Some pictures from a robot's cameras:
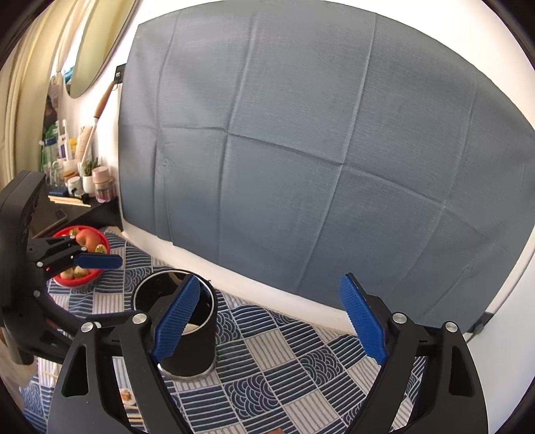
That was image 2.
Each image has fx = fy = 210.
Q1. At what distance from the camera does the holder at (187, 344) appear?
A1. 18.1cm

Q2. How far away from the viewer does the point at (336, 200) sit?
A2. 33.2cm

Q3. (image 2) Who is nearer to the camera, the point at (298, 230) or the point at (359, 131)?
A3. The point at (359, 131)

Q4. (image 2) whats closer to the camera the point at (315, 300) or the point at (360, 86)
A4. The point at (360, 86)

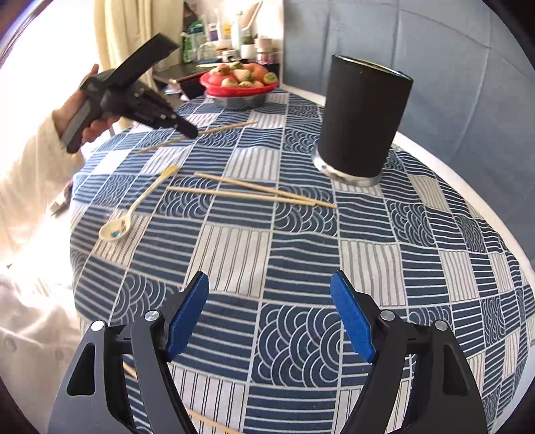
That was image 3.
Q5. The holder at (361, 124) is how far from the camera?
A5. 19.9cm

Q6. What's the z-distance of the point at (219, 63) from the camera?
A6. 57.8cm

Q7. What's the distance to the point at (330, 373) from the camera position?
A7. 12.8cm

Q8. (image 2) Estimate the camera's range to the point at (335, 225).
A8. 35.0cm

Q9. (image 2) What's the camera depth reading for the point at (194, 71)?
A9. 30.8cm

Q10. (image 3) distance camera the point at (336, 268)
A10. 18.8cm

